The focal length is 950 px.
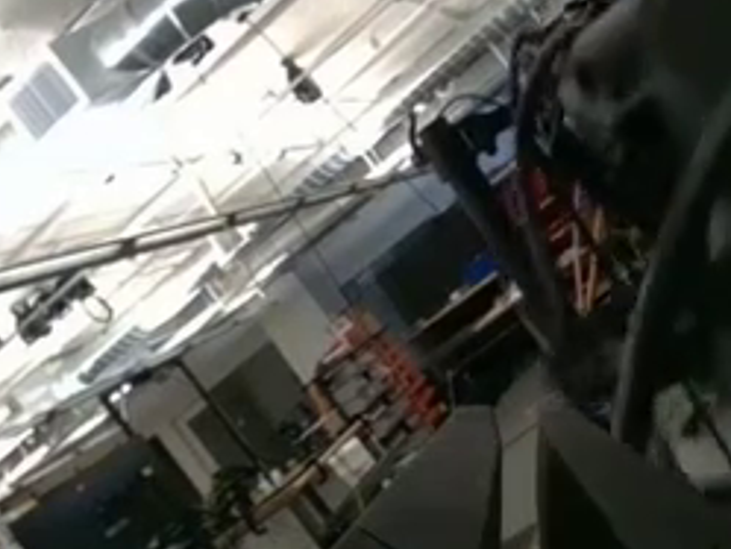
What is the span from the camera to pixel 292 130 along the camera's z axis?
504.7 cm

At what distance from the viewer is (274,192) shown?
498.5 cm

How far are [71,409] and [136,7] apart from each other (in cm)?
215.4

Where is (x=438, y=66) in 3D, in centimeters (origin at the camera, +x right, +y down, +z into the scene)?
(39.4, -110.3, 503.2)

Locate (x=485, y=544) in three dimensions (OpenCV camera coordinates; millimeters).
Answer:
(9, 20, 70)

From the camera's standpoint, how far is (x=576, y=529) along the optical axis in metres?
0.081

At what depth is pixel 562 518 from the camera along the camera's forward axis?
0.086 metres

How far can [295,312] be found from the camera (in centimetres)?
495.5

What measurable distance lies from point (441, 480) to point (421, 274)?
188.31 inches

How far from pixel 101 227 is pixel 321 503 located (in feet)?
5.741

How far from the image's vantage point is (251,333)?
496.3 cm

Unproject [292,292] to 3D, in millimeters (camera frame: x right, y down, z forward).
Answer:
(-372, 92, 4963)

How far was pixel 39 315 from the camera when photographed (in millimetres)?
4877

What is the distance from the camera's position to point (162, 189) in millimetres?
4971

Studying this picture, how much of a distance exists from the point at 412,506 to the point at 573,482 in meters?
0.016

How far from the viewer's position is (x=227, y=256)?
195.97 inches
